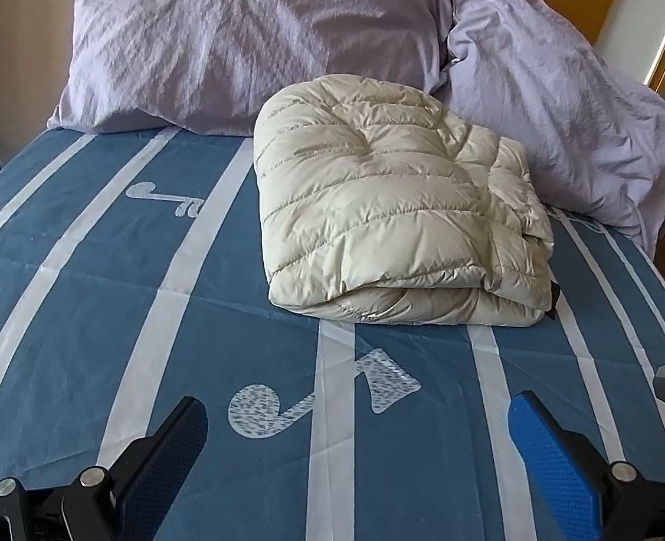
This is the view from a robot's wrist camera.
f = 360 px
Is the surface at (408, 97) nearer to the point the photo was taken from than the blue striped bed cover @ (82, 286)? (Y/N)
N
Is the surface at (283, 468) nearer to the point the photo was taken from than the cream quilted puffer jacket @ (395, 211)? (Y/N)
Y
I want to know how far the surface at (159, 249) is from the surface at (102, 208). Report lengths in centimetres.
10.3
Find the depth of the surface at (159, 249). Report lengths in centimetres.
29.8
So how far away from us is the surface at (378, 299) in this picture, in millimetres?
262
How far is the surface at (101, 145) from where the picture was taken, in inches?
16.4
